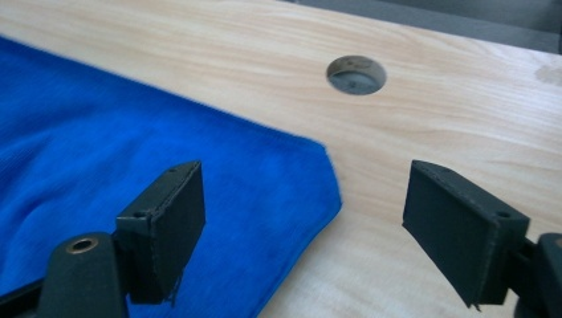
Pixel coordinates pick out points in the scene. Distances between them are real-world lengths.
1. what is distance between point (305, 183) and point (70, 104)
Around 7.7 inches.
2. Where along the depth axis is point (461, 115), counting from the camera?
Around 8.4 inches.
3. distance camera point (305, 183)
Around 7.0 inches.
4. Note to self: check how much farther point (280, 130) is from the camera than point (336, 301).
Around 2.0 inches.
5. What's the depth to point (541, 97)?
Around 8.6 inches.
6. Where along the depth axis is point (423, 101), counting from the camera?
Around 8.8 inches.
7. Estimate the camera's range to point (70, 104).
Around 8.8 inches.
8. Tell me how far it is between point (541, 97) and point (461, 115).
Around 2.6 inches.
